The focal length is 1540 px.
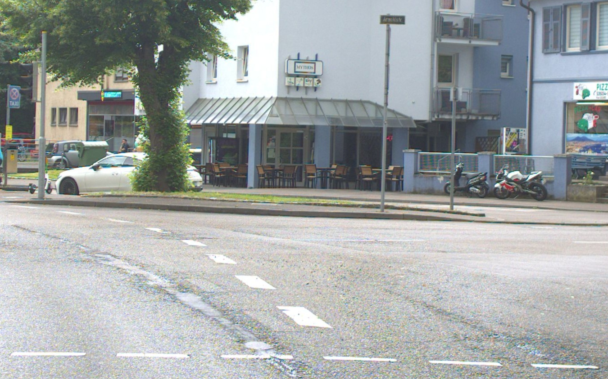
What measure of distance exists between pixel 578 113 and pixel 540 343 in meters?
42.3

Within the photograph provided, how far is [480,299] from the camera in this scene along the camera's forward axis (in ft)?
50.9

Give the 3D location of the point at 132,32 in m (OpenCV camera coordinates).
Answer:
(-4.15, -3.79, 37.21)

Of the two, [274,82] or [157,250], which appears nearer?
[157,250]

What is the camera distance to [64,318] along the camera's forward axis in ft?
41.2

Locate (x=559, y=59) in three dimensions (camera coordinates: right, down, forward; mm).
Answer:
(8950, -4553, 54315)

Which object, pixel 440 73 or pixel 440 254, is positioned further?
pixel 440 73

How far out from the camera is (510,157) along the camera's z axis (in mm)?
50440

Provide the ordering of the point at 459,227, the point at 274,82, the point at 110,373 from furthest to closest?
1. the point at 274,82
2. the point at 459,227
3. the point at 110,373

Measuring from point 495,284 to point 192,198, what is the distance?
1928 centimetres

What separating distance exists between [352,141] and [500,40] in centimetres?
927

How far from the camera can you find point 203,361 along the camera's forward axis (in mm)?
10323

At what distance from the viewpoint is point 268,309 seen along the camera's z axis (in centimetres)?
1367

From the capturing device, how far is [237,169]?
196 feet

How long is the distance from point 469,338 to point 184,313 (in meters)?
2.48

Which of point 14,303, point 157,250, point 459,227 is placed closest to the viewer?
point 14,303

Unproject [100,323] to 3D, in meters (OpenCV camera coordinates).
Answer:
(-1.64, 1.07, 12.41)

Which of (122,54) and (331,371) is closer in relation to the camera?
(331,371)

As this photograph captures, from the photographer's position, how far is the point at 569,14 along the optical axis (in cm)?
5377

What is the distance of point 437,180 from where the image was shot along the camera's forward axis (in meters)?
52.1

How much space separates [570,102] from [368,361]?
44229mm

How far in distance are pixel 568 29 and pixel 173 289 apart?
4032 centimetres

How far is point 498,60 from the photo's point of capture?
2397 inches
